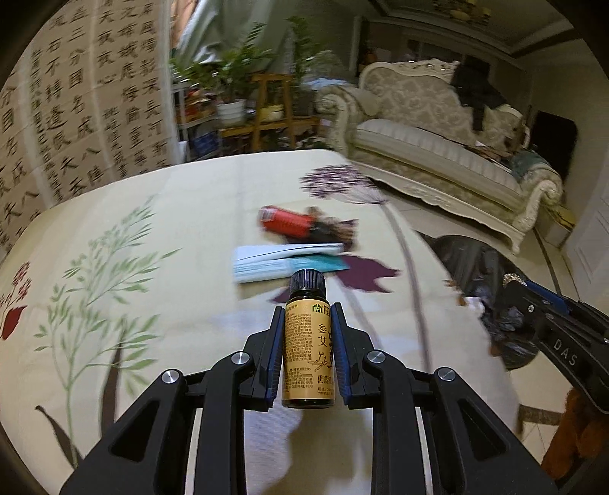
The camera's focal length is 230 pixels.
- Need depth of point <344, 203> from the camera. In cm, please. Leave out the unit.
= 27.8
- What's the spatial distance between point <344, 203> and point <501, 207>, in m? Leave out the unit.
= 1.550
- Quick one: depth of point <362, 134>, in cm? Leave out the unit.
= 136.3
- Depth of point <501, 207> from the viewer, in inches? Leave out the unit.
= 44.9
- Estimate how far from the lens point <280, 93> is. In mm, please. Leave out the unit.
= 1019
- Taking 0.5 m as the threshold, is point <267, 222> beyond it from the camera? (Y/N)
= N
